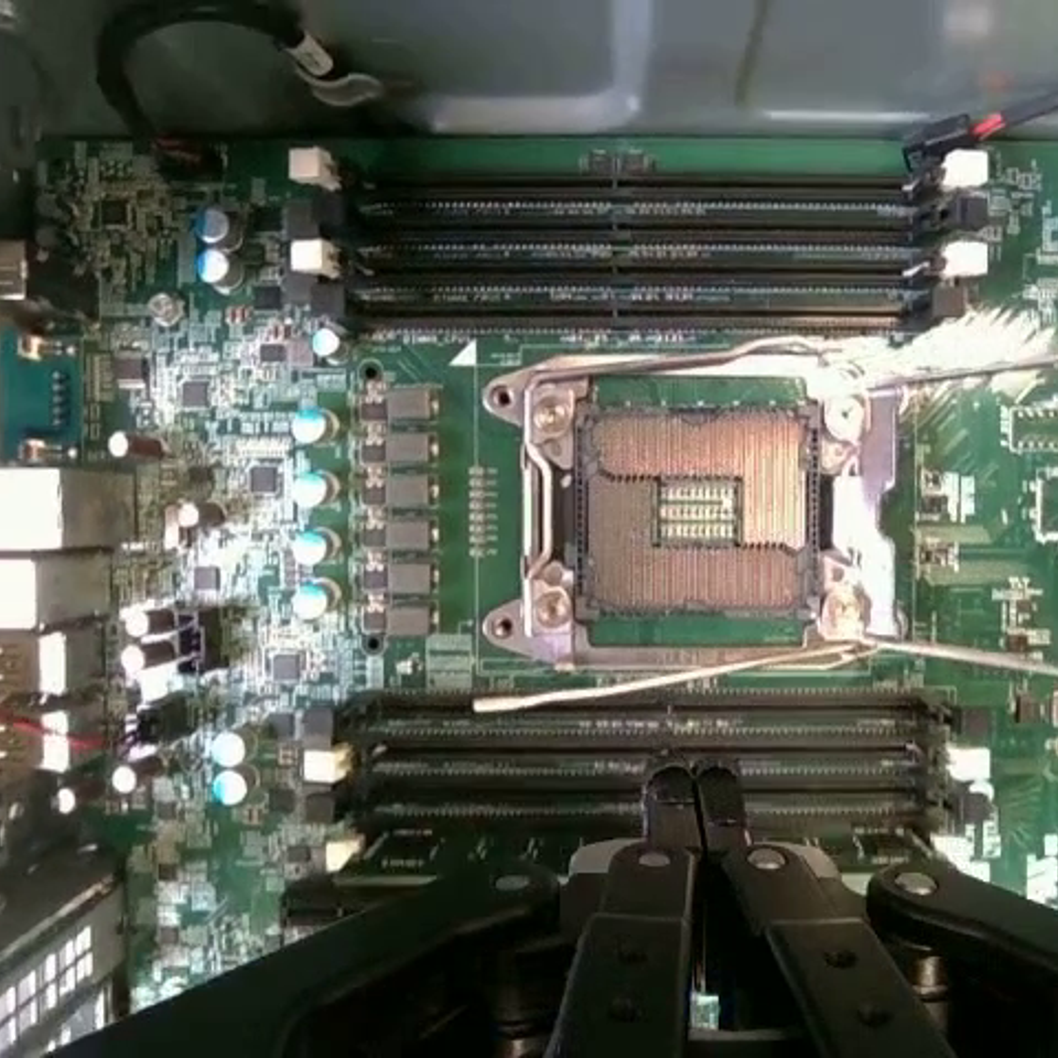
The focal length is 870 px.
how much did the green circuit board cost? i can't tell what the board cost from a photo.
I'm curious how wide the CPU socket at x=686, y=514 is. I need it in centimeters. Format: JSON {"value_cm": 8.4}
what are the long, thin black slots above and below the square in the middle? they're memory slots for ram sticks.
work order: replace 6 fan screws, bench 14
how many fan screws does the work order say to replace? it says to replace 6 fan screws.
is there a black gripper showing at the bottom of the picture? yes, a black two-fingered gripper is at the bottom.
